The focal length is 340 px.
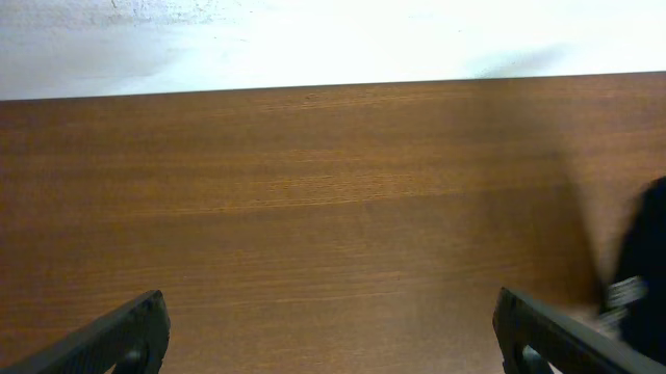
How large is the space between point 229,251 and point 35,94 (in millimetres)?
284

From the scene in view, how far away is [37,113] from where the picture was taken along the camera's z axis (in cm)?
38.0

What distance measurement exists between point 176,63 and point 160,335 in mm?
334

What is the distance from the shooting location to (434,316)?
367mm

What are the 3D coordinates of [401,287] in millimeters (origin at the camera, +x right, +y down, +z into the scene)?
(74, 110, 371)

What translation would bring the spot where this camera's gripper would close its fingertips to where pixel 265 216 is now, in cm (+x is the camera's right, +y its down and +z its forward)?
(-7.4, -0.2, 28.0)

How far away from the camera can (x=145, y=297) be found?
0.284 feet

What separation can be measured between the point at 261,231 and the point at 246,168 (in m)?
0.07

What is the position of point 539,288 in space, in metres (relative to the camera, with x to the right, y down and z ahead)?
(0.237, 0.116, 0.386)

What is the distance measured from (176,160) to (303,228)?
0.16 m

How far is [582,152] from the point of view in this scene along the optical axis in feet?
1.42

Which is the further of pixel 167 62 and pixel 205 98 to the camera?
pixel 205 98

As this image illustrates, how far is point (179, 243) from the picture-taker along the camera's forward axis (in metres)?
0.36

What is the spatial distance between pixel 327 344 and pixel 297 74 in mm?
301

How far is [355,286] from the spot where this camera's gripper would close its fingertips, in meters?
0.28

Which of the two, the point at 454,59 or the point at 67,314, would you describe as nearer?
the point at 67,314

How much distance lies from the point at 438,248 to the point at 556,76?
0.30 meters

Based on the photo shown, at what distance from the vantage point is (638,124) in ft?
1.49

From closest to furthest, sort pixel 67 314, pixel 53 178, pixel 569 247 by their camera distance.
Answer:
pixel 67 314
pixel 53 178
pixel 569 247

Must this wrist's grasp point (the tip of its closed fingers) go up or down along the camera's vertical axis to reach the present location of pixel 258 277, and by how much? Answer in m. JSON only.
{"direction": "down", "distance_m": 0.062}

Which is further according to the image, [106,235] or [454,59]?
[454,59]

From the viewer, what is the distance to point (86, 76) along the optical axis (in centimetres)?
35.6

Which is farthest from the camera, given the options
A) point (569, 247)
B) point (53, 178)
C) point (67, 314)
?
point (569, 247)

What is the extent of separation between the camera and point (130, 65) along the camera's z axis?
347 mm

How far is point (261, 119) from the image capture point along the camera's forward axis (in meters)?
0.40

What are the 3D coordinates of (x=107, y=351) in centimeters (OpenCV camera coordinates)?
(-4.8, 3.5, 7.1)

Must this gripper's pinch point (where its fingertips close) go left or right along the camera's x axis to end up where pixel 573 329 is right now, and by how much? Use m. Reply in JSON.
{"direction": "right", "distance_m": 0.049}
